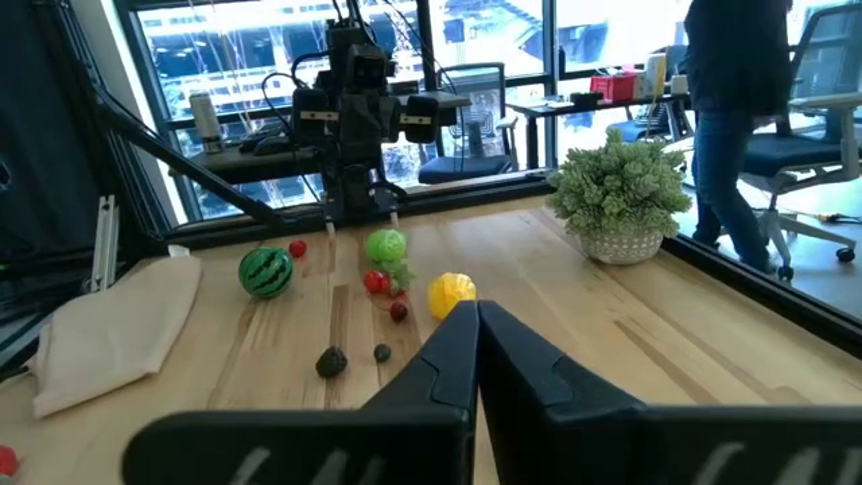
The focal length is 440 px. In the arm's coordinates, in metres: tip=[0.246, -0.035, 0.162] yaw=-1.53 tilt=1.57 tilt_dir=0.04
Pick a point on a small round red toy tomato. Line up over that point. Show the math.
Small round red toy tomato: at (7, 453)
Where the gripper would land: below the picture
Error right in the picture: about -0.328 m
Error up in the picture: about 0.138 m
Picture right, in the arm's axes = (cos(yaw), sin(yaw)) = (cos(-1.53), sin(-1.53)) = (0.041, -0.999)
Picture up, in the arm's axes = (-sin(yaw), cos(yaw)) = (0.999, 0.041)
Move = error right * picture right + error up * picture up = -0.328 * (0.041, -0.999) + 0.138 * (0.999, 0.041) = (0.124, 0.333) m
Target = tip + move = (0.246, -0.035) + (0.124, 0.333) = (0.370, 0.298) m
Distance to move = sqrt(0.124^2 + 0.333^2) = 0.355 m
Lined up before the move (within 0.02 m)? 0.355 >= 0.02, so no
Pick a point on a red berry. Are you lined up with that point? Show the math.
Red berry: at (399, 309)
Where the gripper would land: below the picture
Error right in the picture: about -0.061 m
Error up in the picture: about 0.298 m
Picture right, in the arm's axes = (cos(yaw), sin(yaw)) = (cos(-1.53), sin(-1.53)) = (0.041, -0.999)
Picture up, in the arm's axes = (-sin(yaw), cos(yaw)) = (0.999, 0.041)
Move = error right * picture right + error up * picture up = -0.061 * (0.041, -0.999) + 0.298 * (0.999, 0.041) = (0.295, 0.073) m
Target = tip + move = (0.246, -0.035) + (0.295, 0.073) = (0.541, 0.038) m
Distance to move = sqrt(0.295^2 + 0.073^2) = 0.304 m
Lined up (within 0.02 m)? 0.304 >= 0.02, so no
